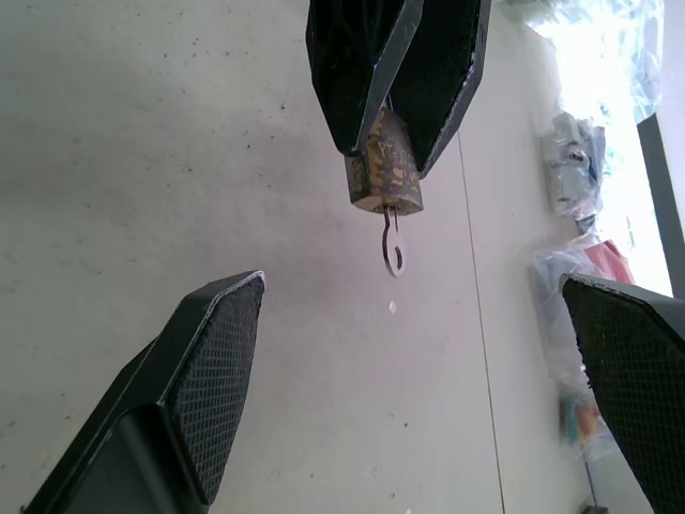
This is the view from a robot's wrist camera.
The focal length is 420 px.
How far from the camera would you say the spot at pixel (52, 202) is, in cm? 10.7 centimeters.
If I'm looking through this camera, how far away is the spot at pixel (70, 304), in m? 0.105 meters.
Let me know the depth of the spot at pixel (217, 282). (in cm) 9.3 centimeters.
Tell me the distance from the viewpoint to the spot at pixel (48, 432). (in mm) 97 millimeters.
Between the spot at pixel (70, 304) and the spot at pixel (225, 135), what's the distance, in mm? 79 millimeters.
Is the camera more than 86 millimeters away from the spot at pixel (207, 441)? No.
